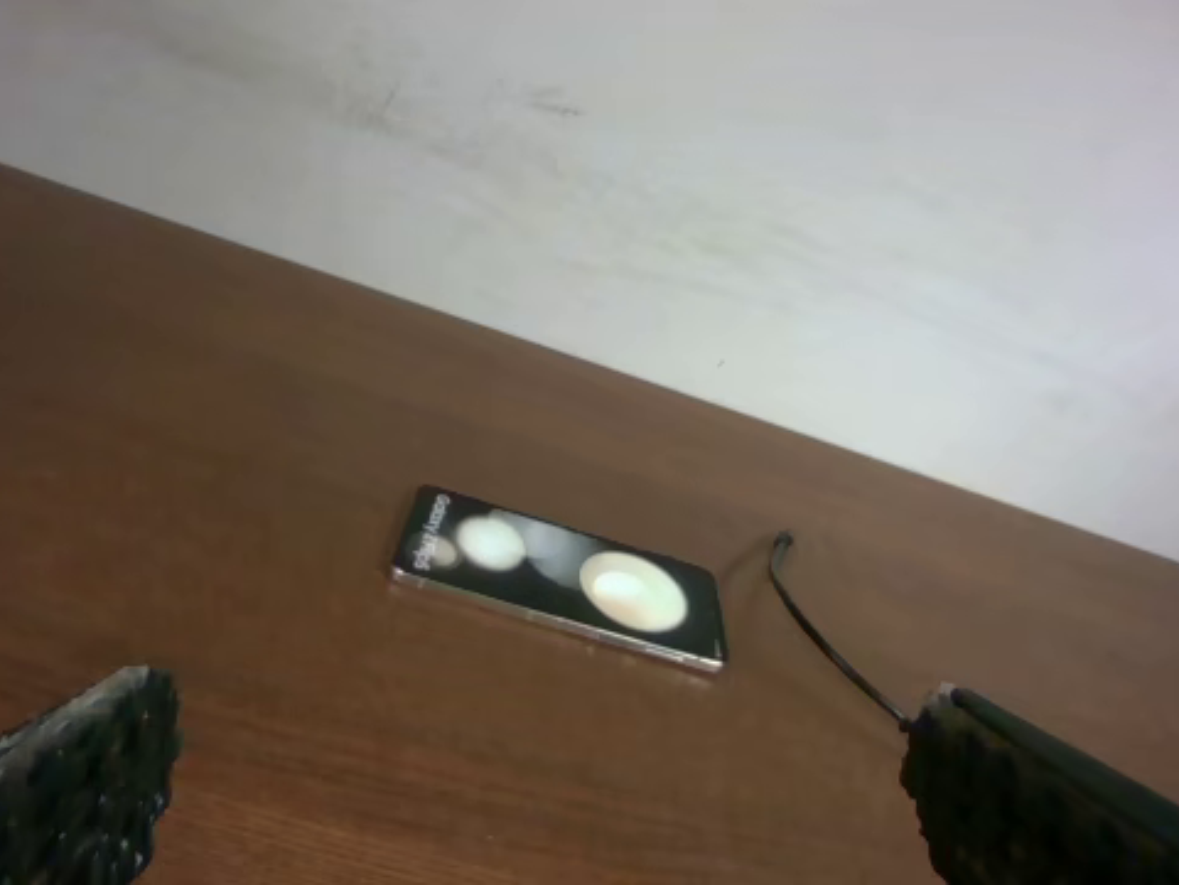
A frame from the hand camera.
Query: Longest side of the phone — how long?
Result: ~16.4 cm
